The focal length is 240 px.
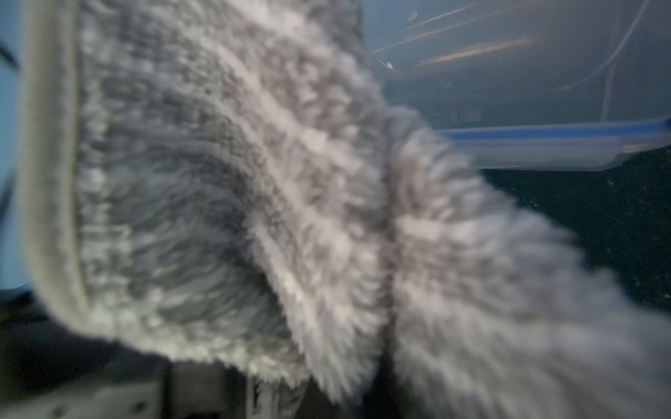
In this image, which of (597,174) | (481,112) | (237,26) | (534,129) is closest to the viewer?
(237,26)

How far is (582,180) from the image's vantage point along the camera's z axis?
5.99 inches

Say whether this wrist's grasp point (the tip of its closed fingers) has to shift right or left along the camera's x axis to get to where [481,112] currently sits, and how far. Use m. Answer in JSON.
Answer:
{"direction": "right", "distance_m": 0.120}

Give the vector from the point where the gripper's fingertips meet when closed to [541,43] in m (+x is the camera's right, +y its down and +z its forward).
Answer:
(0.153, -0.158, 0.081)

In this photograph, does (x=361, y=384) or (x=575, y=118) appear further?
(x=575, y=118)

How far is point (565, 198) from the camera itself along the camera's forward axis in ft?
0.51

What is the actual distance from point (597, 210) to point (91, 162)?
235 mm

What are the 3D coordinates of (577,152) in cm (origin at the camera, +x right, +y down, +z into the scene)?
(16.0, -2.8, 15.5)

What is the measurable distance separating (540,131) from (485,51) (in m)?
0.08

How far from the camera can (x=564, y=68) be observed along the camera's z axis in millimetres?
165

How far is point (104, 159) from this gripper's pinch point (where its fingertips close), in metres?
0.09

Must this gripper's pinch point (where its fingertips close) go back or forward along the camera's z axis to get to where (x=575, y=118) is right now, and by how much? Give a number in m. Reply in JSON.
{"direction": "forward", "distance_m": 0.063}

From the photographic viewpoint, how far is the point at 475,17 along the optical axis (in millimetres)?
211

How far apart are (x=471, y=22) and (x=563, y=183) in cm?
15.3

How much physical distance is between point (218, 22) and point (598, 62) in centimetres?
23.0

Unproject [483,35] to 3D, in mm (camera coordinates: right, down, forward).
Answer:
(127, -131, 204)

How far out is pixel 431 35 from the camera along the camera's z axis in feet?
0.77

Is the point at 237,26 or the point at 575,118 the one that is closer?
the point at 237,26

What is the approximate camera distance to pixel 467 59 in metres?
0.21

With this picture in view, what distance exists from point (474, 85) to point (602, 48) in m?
0.07

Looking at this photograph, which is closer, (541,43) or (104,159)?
(104,159)

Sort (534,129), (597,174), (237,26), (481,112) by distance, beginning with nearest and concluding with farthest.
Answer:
(237,26), (597,174), (534,129), (481,112)

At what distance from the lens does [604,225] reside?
0.14 meters

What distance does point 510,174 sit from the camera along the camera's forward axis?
6.96 inches

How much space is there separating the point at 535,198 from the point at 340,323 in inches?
7.00

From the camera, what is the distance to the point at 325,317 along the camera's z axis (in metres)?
0.06

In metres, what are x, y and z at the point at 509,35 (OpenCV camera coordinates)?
(0.140, -0.123, 0.191)
